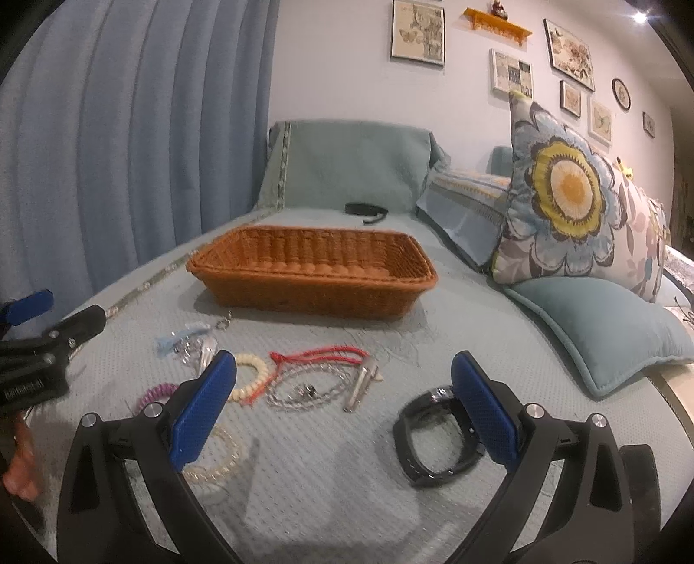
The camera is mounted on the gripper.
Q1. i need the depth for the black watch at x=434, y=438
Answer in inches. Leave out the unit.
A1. 6.3

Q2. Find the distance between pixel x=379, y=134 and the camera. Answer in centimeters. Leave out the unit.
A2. 110.1

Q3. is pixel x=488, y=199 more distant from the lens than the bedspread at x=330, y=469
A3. Yes

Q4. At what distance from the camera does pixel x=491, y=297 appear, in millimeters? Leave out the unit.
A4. 405

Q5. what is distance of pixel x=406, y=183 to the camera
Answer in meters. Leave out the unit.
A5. 1.129

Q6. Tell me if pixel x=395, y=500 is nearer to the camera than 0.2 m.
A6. Yes

